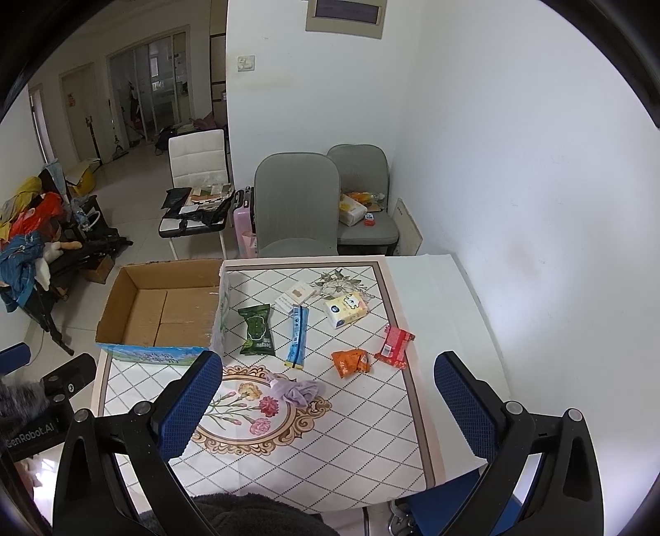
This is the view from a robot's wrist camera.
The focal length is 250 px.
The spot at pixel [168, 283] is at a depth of 2.1 feet.
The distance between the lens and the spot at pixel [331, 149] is 4.3 feet.
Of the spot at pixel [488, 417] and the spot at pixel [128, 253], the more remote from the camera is the spot at pixel [128, 253].
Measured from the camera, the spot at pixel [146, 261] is 5.3 feet away.
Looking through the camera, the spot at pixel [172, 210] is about 4.3 feet away.
